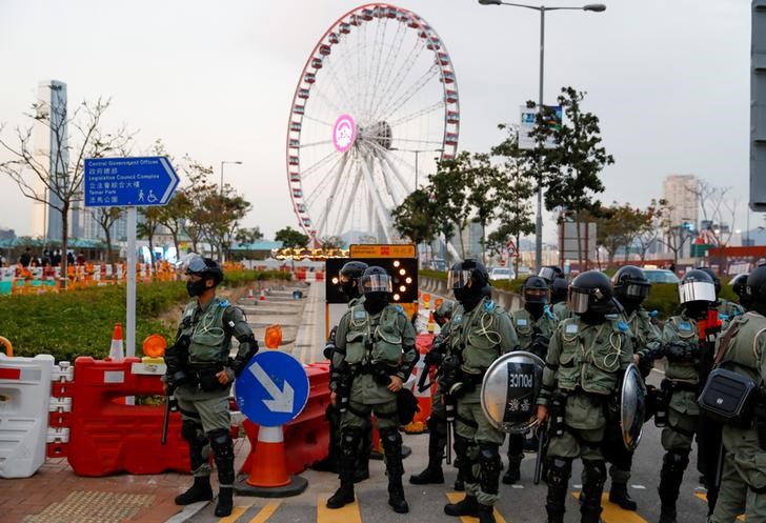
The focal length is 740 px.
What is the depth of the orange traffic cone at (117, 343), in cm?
688.7
